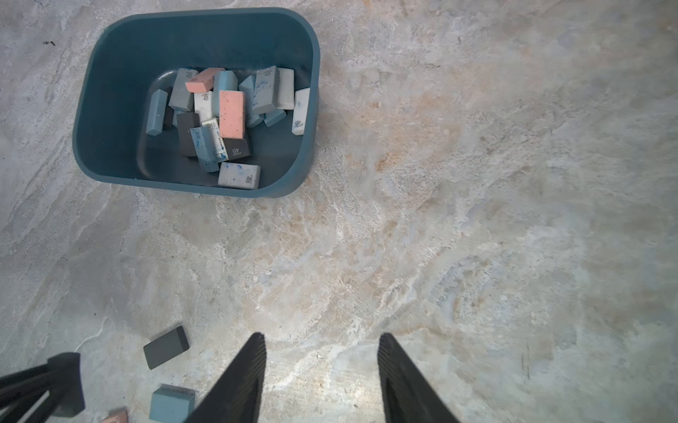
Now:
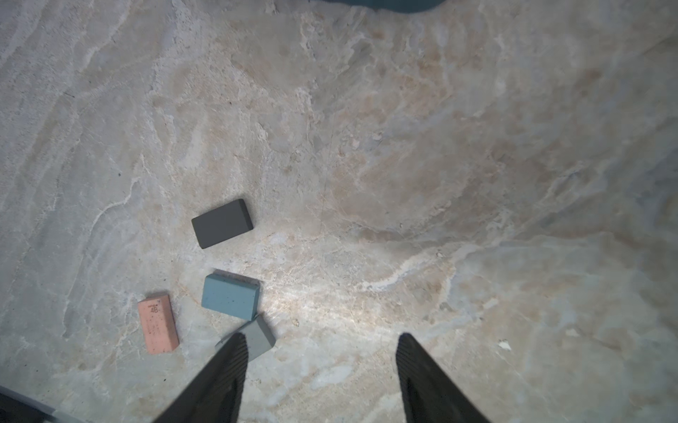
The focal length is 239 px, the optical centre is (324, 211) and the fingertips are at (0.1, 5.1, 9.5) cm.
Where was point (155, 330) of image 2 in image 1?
out of view
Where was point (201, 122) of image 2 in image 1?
[153, 271]
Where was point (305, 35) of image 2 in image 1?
[219, 210]
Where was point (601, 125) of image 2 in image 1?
[404, 255]
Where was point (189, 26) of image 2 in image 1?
[146, 208]
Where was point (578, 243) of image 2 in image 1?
[408, 338]
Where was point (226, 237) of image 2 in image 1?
[169, 357]
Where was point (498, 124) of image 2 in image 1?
[343, 258]
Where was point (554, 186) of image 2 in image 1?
[384, 298]
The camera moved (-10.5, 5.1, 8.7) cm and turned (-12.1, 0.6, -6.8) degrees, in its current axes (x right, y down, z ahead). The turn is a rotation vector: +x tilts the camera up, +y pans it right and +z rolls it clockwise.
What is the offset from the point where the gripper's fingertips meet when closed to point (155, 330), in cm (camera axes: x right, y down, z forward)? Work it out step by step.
In image 1: out of view, so can't triangulate
Estimated depth: about 20.2 cm
Right of the camera: about -14.2 cm
Down from the camera: about 9.4 cm
From the fingertips = (right, down, depth) - fingertips = (-14.2, 9.4, 20.2) - (0.1, 5.1, 9.5) = (-14.3, 4.3, 10.7) cm
Between the fingers? no
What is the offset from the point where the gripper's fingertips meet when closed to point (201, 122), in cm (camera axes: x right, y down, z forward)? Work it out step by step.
In image 1: (153, 271)
Lens distortion: small, but non-square pixels can throw off triangulation
Estimated depth: about 19.5 cm
Right of the camera: about -10.0 cm
Down from the camera: about -6.8 cm
From the fingertips = (right, down, depth) - fingertips = (-10.0, -6.8, 19.5) - (0.1, 5.1, 9.5) = (-10.1, -11.9, 10.0) cm
Between the fingers? no
